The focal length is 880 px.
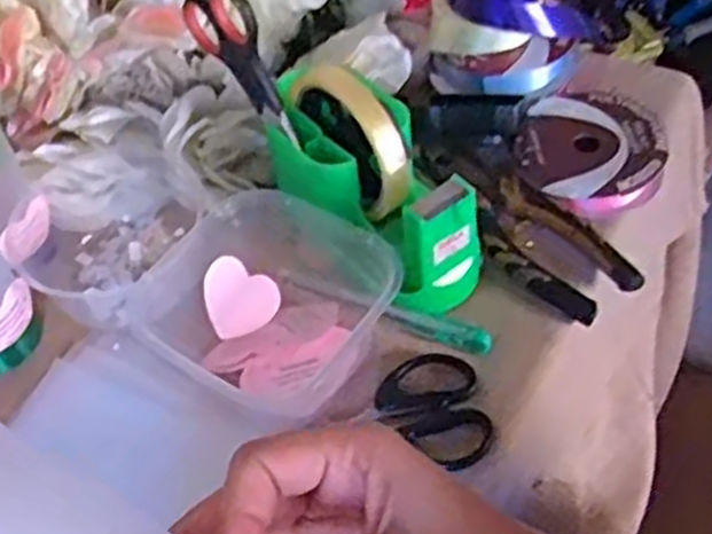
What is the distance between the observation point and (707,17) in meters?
1.014

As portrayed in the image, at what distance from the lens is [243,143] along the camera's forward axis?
54.8cm

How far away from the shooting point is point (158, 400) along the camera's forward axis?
46.8cm

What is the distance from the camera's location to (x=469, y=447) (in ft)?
1.476

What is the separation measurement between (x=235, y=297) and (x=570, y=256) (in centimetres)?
19.8

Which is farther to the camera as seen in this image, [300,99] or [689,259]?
[689,259]

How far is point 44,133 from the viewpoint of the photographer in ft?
1.865

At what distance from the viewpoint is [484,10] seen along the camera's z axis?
57.1 centimetres

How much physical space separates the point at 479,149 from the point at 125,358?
252mm

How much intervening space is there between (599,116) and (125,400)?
34.3cm

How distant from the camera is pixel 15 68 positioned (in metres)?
0.538

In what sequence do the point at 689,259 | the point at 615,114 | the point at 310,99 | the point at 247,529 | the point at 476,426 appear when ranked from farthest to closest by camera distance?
the point at 689,259, the point at 615,114, the point at 310,99, the point at 476,426, the point at 247,529

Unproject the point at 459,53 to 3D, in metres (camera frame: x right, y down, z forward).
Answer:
(0.070, -0.145, 0.594)

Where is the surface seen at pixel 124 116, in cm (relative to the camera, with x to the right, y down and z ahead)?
(-14.8, -9.7, 55.7)

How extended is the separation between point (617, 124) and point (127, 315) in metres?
0.326

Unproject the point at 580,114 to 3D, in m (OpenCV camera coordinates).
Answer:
(0.146, -0.100, 0.575)

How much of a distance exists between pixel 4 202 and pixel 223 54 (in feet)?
0.504

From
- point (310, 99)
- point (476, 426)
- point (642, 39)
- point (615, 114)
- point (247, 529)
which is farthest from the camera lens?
point (642, 39)

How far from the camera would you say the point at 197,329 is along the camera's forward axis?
511mm

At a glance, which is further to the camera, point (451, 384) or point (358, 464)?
point (451, 384)

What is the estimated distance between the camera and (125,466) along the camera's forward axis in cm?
46.9

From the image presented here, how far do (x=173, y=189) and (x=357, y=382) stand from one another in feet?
0.577

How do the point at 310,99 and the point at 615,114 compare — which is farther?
the point at 615,114
